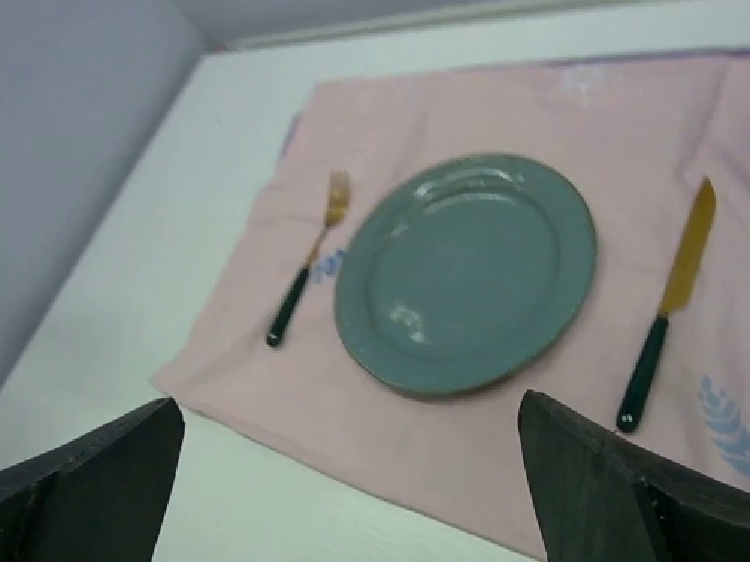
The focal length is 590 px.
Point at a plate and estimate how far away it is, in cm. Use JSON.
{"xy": [465, 274], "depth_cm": 48.2}
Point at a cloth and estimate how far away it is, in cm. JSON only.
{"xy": [744, 408], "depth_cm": 34.6}
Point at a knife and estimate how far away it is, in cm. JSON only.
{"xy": [687, 259], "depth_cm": 40.1}
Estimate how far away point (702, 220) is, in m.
0.409
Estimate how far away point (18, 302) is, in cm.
77.8
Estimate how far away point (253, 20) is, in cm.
83.6
